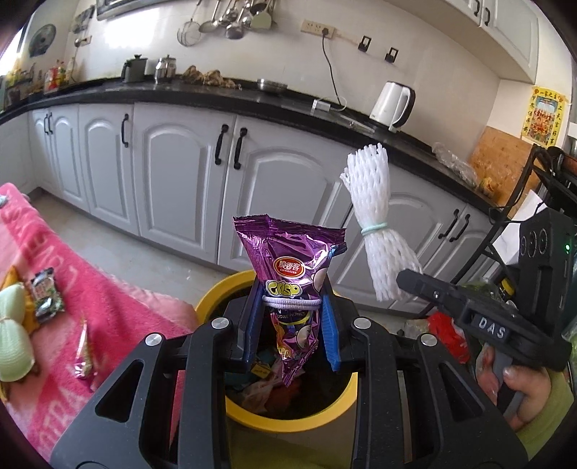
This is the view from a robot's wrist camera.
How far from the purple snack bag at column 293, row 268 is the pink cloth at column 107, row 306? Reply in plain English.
roughly 23.6 cm
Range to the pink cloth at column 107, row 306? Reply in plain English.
Roughly 18.1 cm.
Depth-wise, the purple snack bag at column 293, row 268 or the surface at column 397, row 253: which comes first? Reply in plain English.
The purple snack bag at column 293, row 268 is closer.
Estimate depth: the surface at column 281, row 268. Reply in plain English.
Approximately 10.4 cm.
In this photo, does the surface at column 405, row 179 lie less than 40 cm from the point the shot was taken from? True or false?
false
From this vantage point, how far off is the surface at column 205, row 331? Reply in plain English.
I'd estimate 7.2 cm.
